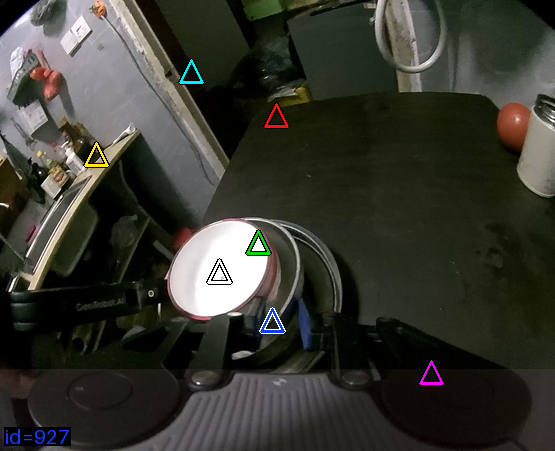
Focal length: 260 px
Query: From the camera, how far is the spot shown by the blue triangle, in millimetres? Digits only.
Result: 151
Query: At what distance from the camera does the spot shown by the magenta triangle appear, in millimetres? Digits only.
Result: 51
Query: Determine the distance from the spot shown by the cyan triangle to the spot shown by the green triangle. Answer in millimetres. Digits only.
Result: 901
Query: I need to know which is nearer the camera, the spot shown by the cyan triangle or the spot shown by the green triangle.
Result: spot shown by the green triangle
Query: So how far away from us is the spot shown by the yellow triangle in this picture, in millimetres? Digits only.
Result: 863
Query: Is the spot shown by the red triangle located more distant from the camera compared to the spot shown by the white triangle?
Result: yes
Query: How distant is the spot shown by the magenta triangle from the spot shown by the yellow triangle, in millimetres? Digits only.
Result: 1250
